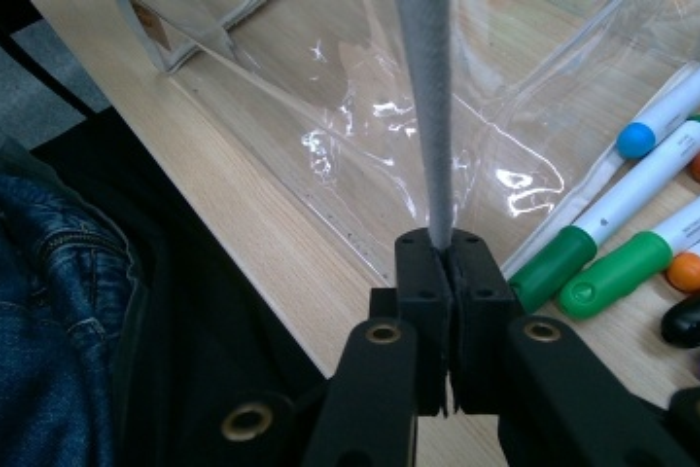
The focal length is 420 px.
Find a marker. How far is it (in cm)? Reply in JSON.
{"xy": [570, 250], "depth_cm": 16.7}
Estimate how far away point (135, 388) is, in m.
0.23
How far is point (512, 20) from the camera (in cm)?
25.1
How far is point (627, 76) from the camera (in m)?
0.22
